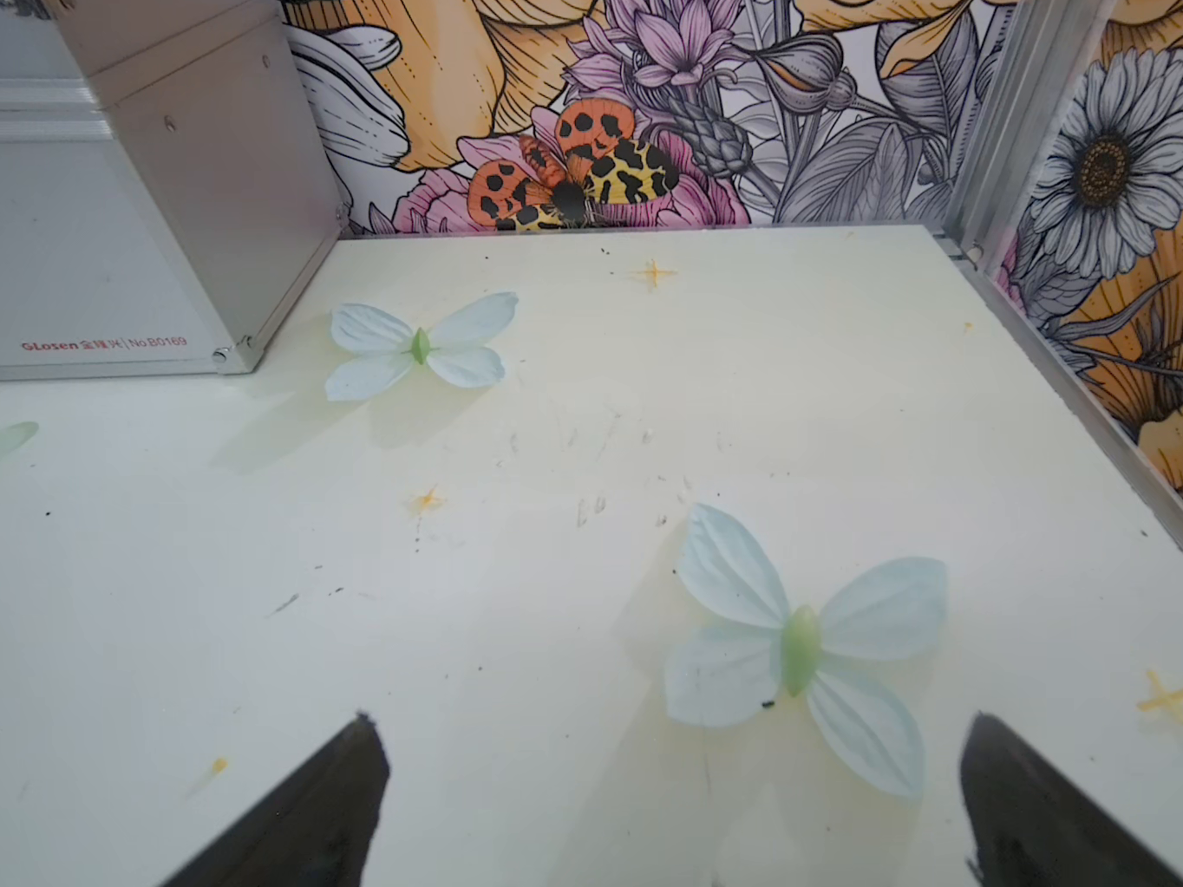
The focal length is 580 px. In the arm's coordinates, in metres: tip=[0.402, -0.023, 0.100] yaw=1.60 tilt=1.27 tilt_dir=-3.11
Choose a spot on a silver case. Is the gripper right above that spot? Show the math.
Silver case: pixel (93, 171)
Where the gripper would land: (671, 877)
Gap right in the image ≈ -0.233 m
Gap up in the image ≈ 0.193 m
Image right, in the arm's axes = (cos(yaw), sin(yaw)) = (cos(1.60), sin(1.60)) = (-0.029, 1.000)
Image up, in the arm's axes = (-sin(yaw), cos(yaw)) = (-1.000, -0.029)
Move = gap right * image right + gap up * image up = -0.233 * (-0.029, 1.000) + 0.193 * (-1.000, -0.029) = (-0.186, -0.239) m
Goal = tip + move = (0.402, -0.023) + (-0.186, -0.239) = (0.216, -0.262) m
Length of the move = sqrt((-0.186)^2 + (-0.239)^2) = 0.303 m
Lined up (within 0.02 m)? 0.303 >= 0.02, so no
